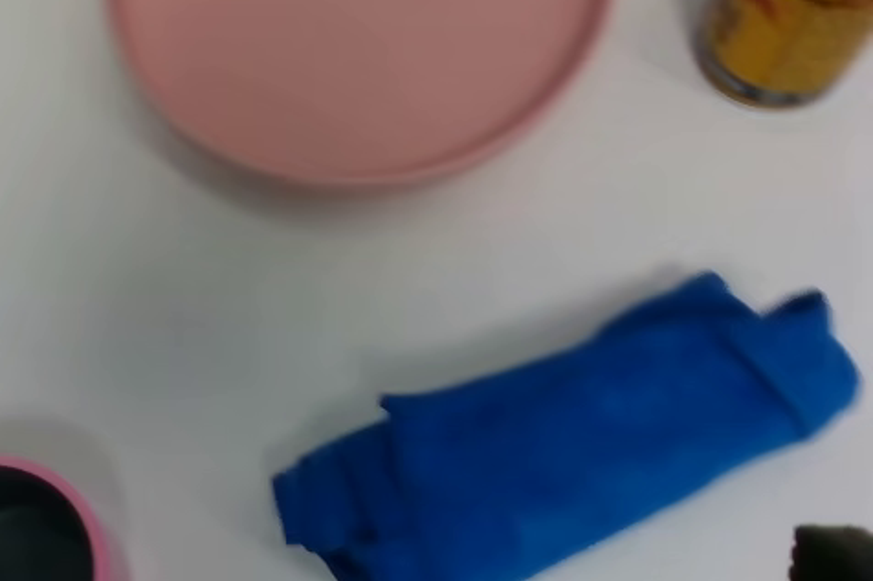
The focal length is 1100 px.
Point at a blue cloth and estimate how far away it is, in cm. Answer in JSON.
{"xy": [562, 466], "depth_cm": 36.5}
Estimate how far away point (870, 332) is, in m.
0.432
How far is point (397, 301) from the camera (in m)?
0.449
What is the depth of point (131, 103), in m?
0.491
